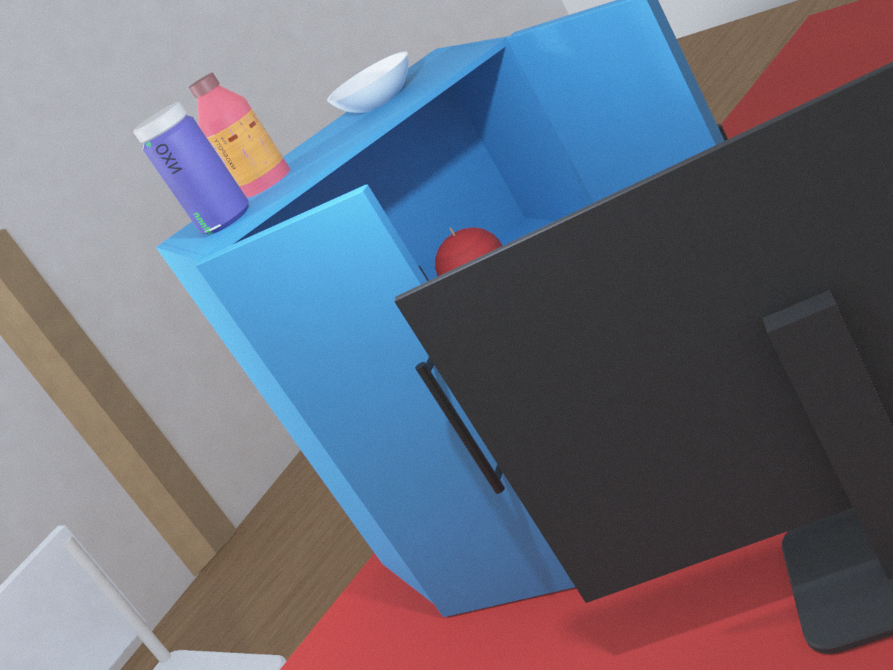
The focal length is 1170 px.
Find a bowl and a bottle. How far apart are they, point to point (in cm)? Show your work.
Bowl: pixel (374, 90), depth ≈ 126.4 cm
Bottle: pixel (238, 136), depth ≈ 121.9 cm
Difference across the image ≈ 15.1 cm
Depth difference = 126.4 − 121.9 = 4.5 cm
Straight-line distance = √(difference across the image² + depth difference²) = √(15.1² + 4.5²) = 15.8 cm
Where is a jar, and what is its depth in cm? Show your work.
Pixel: (192, 169)
Opposite edges: (155, 114), (229, 225)
Apparent size = √((229 − 155)² + (225 − 114)²) = 133 px
Real size ≈ 12.9 cm
Depth = focal length × real size ÷ apparent size = 1170 × 12.9 ÷ 133 = 113.5 cm
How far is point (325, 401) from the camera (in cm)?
117.6
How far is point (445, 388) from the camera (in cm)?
112.8
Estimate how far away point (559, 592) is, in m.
1.24
